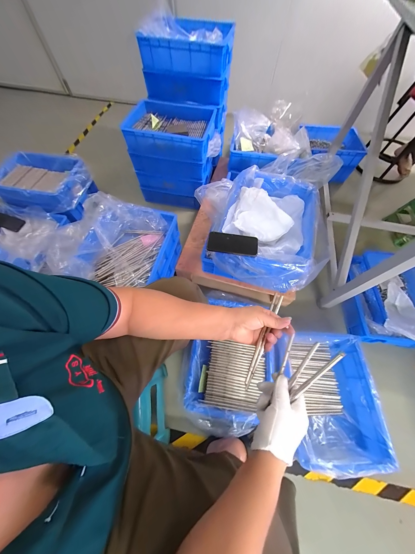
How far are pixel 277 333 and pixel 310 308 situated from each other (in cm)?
77.5

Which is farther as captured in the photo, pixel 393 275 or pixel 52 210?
pixel 52 210

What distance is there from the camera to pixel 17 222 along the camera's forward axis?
106.4cm

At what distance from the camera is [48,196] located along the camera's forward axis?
97.8 cm

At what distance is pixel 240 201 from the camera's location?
0.66 metres

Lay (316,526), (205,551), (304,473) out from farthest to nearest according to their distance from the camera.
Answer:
(316,526)
(304,473)
(205,551)

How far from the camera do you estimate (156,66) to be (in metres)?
0.81

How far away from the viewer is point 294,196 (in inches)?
29.37

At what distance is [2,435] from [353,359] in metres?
0.98

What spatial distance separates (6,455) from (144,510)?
0.30m

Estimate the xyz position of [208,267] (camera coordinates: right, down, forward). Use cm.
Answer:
(0.3, -4.2, 83.5)

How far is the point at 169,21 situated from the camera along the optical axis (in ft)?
2.59

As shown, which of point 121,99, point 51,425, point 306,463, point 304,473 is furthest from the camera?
point 121,99

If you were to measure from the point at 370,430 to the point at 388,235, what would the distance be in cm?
108.5

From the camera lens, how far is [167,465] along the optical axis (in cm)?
34.5

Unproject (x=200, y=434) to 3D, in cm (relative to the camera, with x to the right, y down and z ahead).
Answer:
(-2.5, 56.8, 67.2)

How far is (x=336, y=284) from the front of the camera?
2.673 ft

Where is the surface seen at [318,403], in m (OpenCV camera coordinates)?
(0.437, 0.498, 0.731)

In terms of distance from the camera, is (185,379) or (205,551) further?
(185,379)

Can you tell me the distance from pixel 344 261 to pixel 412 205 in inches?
28.92

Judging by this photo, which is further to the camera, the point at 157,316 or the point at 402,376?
the point at 402,376

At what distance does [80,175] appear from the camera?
3.456ft

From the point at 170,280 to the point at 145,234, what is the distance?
442 mm
